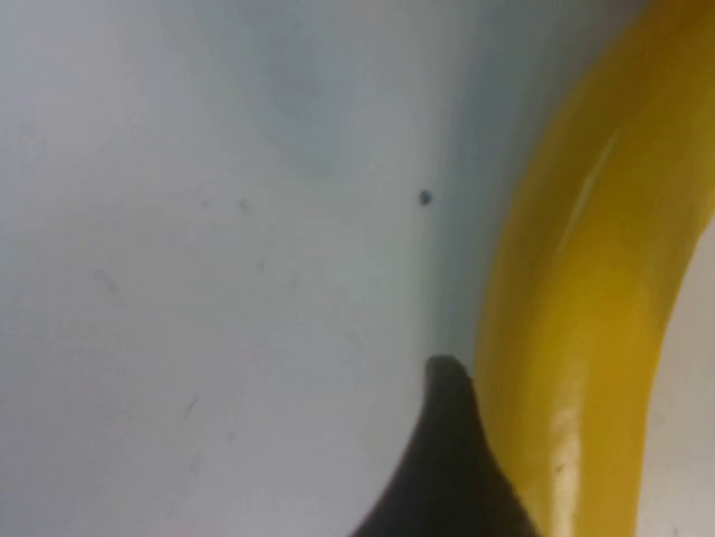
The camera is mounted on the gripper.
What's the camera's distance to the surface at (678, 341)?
17.9cm
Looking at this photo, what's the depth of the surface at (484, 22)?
17.8cm
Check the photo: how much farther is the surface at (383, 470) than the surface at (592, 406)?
4.8cm
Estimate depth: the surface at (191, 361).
20.2cm
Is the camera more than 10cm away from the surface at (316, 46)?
yes
